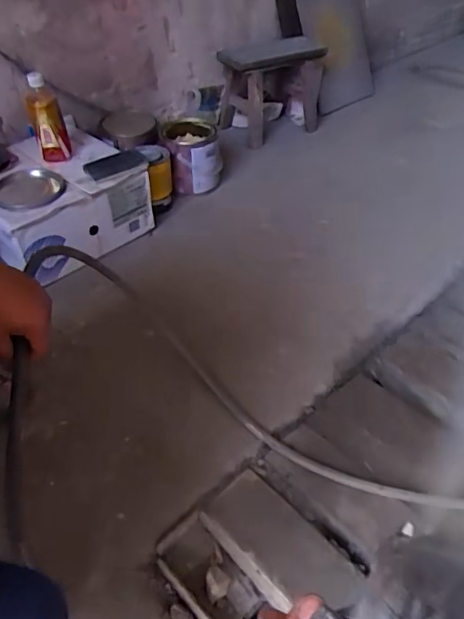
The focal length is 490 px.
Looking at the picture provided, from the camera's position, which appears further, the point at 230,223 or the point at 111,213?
the point at 230,223

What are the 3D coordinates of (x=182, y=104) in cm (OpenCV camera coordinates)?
(-15.6, -65.0, 154.2)

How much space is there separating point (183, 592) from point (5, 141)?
1.096 metres

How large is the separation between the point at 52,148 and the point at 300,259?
628 millimetres

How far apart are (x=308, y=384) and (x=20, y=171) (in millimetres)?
775

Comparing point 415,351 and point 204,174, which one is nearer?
point 415,351

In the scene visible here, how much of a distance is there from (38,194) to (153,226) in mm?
276

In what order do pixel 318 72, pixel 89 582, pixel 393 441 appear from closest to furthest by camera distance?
pixel 89 582 < pixel 393 441 < pixel 318 72

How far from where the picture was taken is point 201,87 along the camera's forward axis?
1524 millimetres

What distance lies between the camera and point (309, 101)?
1.653 metres

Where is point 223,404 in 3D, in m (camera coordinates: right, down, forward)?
(-0.015, 0.169, 0.867)

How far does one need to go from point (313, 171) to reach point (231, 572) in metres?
1.103

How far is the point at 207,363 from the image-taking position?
942 millimetres

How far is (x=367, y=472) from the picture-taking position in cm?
75.9

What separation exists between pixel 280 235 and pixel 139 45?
641 millimetres

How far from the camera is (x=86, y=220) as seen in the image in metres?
1.051

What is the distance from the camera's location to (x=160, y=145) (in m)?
1.245

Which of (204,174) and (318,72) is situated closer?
(204,174)

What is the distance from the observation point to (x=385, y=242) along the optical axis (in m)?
1.217

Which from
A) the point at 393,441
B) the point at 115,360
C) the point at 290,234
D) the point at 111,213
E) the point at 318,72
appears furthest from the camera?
the point at 318,72

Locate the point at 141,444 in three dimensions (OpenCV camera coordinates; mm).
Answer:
(-150, 223, 808)

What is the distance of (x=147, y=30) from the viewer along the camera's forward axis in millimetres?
1276

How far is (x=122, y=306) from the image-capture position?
1.032 meters
